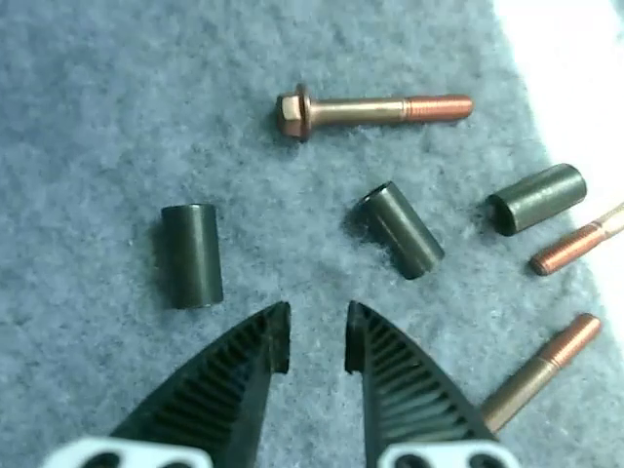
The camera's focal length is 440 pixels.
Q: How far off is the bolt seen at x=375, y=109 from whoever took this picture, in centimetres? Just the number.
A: 16
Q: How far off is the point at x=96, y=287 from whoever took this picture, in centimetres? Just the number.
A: 15
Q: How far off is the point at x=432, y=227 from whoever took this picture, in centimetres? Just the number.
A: 17
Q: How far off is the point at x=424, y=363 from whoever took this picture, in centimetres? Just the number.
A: 10
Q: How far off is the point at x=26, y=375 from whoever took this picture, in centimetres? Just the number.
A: 15
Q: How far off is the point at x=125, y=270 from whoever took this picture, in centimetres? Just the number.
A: 15
